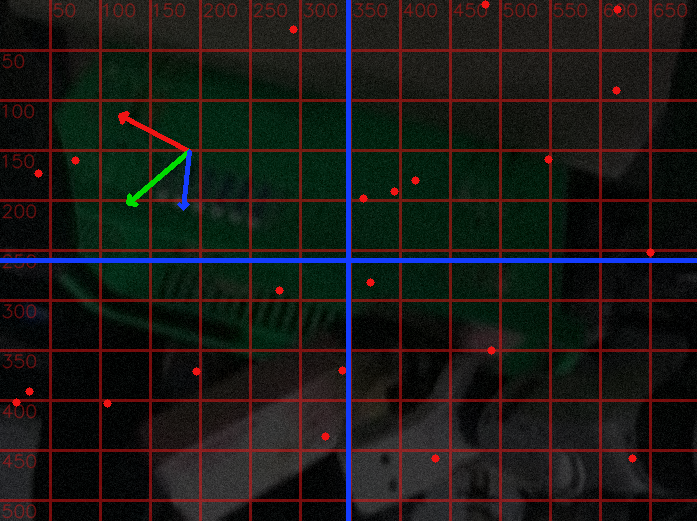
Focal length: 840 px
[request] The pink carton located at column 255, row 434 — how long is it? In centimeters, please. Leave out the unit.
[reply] 15.0
